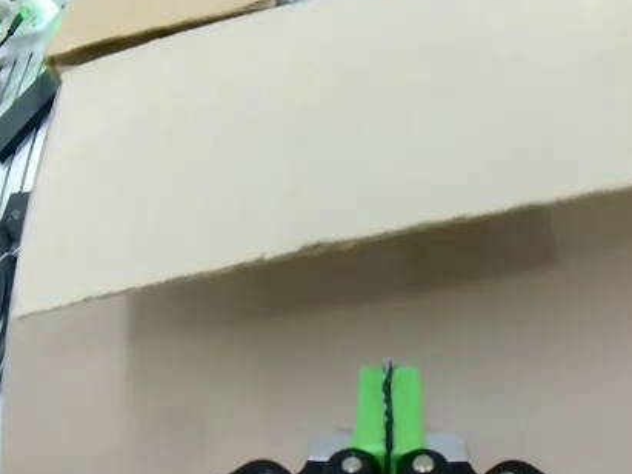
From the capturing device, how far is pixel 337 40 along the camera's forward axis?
0.21 m

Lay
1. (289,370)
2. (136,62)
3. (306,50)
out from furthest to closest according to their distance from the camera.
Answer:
(289,370) → (136,62) → (306,50)

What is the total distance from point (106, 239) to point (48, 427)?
150 millimetres

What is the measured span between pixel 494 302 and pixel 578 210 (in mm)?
71

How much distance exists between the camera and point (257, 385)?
258 millimetres

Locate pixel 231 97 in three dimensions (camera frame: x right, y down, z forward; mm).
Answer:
(-33, -54, 209)

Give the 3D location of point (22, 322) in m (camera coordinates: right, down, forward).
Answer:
(-0.182, 0.051, 0.303)

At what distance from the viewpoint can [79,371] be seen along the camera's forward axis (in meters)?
0.28

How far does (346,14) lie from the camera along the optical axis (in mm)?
220

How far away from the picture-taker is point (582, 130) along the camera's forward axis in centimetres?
16.8

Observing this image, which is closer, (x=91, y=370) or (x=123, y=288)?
(x=123, y=288)

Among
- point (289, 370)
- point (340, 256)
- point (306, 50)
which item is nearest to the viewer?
point (306, 50)

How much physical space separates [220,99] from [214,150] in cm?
2.6

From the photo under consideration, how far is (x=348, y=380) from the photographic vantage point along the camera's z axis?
0.25 metres

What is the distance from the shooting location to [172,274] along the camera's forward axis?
17.4 centimetres

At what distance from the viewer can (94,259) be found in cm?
18.5

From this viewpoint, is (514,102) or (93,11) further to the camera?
(93,11)

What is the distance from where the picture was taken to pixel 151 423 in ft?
0.85

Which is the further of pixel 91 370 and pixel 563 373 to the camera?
pixel 91 370

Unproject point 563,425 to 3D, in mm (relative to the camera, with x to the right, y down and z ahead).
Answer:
(111, 85, 220)

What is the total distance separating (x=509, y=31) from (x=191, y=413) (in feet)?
0.74

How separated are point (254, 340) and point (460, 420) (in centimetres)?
10.7

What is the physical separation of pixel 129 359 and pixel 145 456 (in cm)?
5.3
